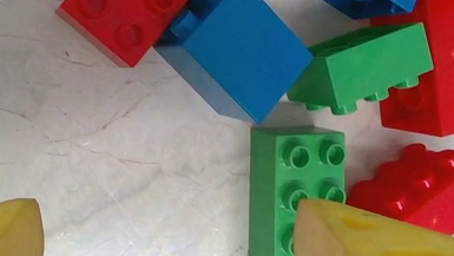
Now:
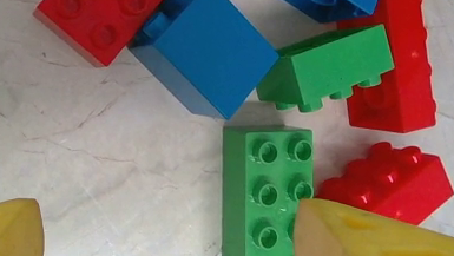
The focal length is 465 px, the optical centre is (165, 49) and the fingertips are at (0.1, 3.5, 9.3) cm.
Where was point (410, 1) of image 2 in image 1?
out of view
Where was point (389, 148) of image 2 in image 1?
[423, 149]
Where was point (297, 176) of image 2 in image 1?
[329, 181]
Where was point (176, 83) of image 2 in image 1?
[203, 83]
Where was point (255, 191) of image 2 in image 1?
[285, 197]
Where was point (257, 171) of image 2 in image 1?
[288, 176]
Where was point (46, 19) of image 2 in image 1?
[69, 18]
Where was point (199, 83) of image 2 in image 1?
[228, 83]
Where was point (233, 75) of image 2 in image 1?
[263, 76]
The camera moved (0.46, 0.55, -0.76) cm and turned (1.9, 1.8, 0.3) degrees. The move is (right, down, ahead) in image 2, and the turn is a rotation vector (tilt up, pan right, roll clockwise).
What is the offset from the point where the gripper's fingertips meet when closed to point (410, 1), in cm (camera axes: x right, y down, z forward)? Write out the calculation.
In image 1: out of view, so can't triangulate
Depth by eye ≈ 19.6 cm
Right of the camera ≈ 10.5 cm
Down from the camera ≈ -2.1 cm
From the fingertips = (right, down, depth) − fingertips = (10.5, -2.1, 19.6) − (0.1, 3.5, 9.3) = (10.4, -5.6, 10.3) cm
Between the fingers? no
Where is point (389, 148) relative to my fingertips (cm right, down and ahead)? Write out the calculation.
In image 1: (423, 149)
Lens distortion: small
Corrected for the turn = (423, 149) rotated by (-1.9, -1.8, -0.3) degrees = (407, 162)
Disparity in x = 407 − 389 = 18 px
Pixels from centre = 407 − 165 = 242 px
Depth = (focal length × move right − pixels from centre × move ahead) ÷ disparity = (465 × 0.46 − 242 × (-0.76)) ÷ 18 = (213.9 − (-183.92)) ÷ 18 = 397.82 ÷ 18 = 22.1 cm
Right of the camera ≈ 10.8 cm
Down from the camera ≈ 4.7 cm
From the fingertips = (right, down, depth) − fingertips = (10.8, 4.7, 22.1) − (0.1, 3.5, 9.3) = (10.7, 1.2, 12.8) cm
Between the fingers? no
